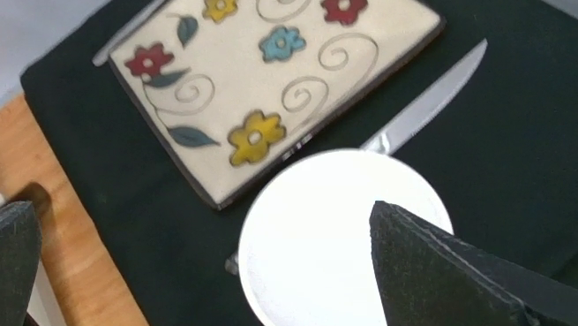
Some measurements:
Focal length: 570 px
### Between the black mat located at (561, 88) and the knife located at (429, 102), how far is it?
a: 2.9 centimeters b: 4.8 centimeters c: 7.8 centimeters
c: 7.8 centimeters

### The white plate located at (331, 249) — depth?
a: 20.2 centimeters b: 62.7 centimeters c: 110.6 centimeters d: 35.6 centimeters
d: 35.6 centimeters

### what is distance of the spot at (499, 322) to the camera
a: 8.8 centimeters b: 40.3 centimeters c: 4.1 centimeters d: 18.8 centimeters
a: 8.8 centimeters

### I'm checking: the spot at (154, 57) further than 100 centimeters from the camera?
a: No b: Yes
a: No

### How far back from the lens is the black mat located at (561, 88)?
a: 11.9 centimeters b: 38.2 centimeters c: 21.3 centimeters
b: 38.2 centimeters

### Please report the distance between the lens and the knife located at (429, 102).
a: 40.5 centimeters b: 19.0 centimeters
a: 40.5 centimeters

### From where this photo was taken, how far away is the spot at (309, 213)?
a: 35.6 centimeters b: 76.7 centimeters c: 24.3 centimeters d: 52.3 centimeters
a: 35.6 centimeters

### If you measured straight from the white plate located at (331, 249) to the spot at (499, 322) with a ruler, what would you get?
a: 80.4 centimeters b: 27.0 centimeters c: 46.6 centimeters
b: 27.0 centimeters

